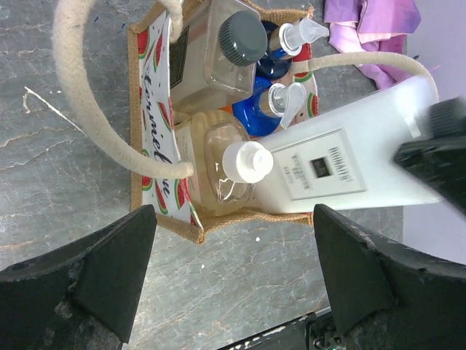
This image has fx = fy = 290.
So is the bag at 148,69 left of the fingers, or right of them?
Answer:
Left
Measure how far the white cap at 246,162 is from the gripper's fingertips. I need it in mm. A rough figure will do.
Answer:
Approximately 58 millimeters
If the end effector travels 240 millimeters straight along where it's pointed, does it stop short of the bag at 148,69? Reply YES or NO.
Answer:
NO
